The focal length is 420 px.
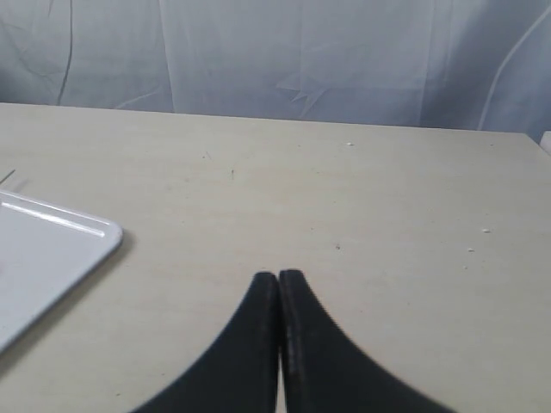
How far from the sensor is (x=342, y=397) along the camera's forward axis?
61 millimetres

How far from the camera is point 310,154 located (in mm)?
586

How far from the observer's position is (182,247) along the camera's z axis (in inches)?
16.01

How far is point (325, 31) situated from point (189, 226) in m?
0.452

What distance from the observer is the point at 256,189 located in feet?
1.645

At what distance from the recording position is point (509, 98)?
737 millimetres

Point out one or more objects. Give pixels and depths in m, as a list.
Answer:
- tray (43,250): 0.392 m

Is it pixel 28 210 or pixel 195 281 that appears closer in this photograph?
pixel 195 281

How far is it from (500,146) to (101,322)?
22.63 inches

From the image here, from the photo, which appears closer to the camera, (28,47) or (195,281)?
(195,281)

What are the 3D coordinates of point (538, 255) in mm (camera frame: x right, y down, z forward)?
(257, 65, 416)

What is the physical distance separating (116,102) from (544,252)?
0.761 m

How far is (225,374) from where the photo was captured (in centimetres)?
7.0

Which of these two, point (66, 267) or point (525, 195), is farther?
point (525, 195)

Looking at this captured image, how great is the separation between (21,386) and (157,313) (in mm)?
98

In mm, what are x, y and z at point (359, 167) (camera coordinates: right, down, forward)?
(112, -27, 559)

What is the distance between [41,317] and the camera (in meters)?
0.329

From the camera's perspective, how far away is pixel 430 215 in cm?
46.8
